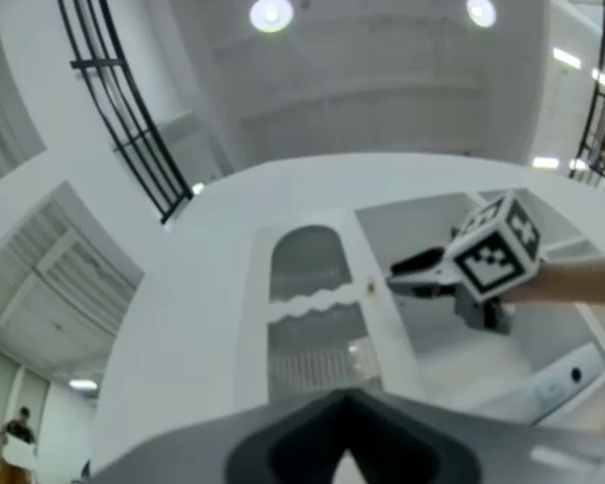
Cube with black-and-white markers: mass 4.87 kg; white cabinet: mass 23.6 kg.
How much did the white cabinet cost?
The photo can't tell.

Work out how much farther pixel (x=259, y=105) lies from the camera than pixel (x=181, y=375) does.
around 136.3 inches

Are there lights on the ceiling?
Yes, there are lights on the ceiling.

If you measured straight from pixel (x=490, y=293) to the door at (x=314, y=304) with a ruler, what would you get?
around 11.6 inches

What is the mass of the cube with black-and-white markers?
4.87 kg

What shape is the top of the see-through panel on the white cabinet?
Arched.

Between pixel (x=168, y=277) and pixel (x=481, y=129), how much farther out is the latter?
around 106.0 inches

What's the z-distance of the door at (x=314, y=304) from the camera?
around 15.1 inches

